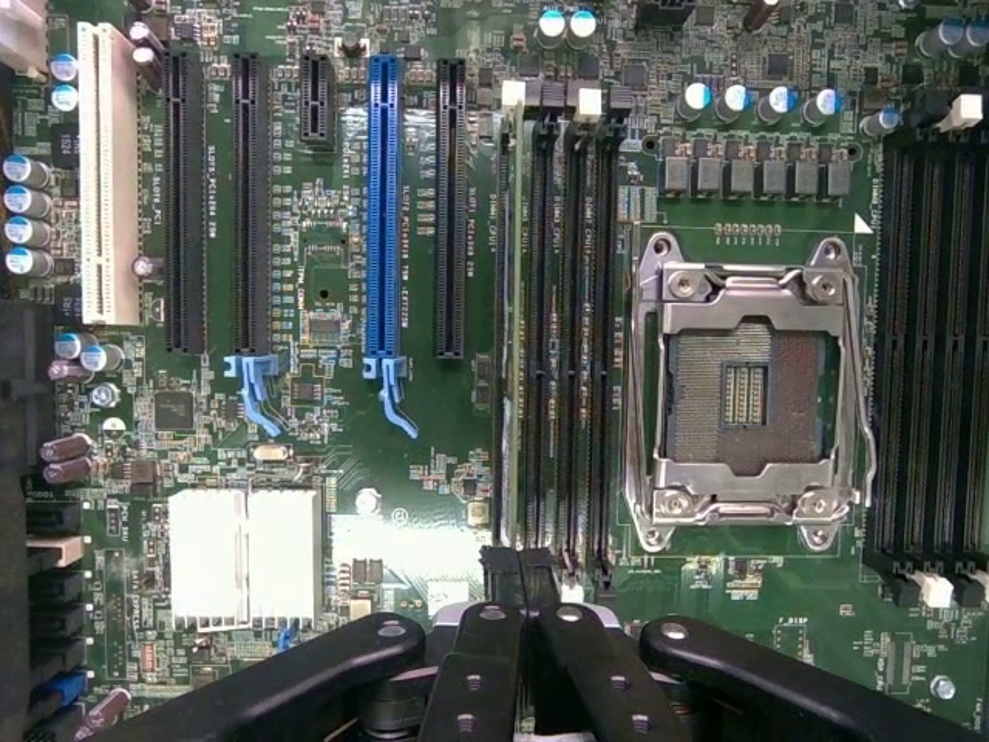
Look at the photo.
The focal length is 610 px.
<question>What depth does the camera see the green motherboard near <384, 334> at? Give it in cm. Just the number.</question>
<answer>18.6</answer>
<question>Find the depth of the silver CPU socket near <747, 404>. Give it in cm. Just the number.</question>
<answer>19.6</answer>
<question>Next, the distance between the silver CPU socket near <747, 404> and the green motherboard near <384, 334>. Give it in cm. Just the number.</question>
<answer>11.8</answer>
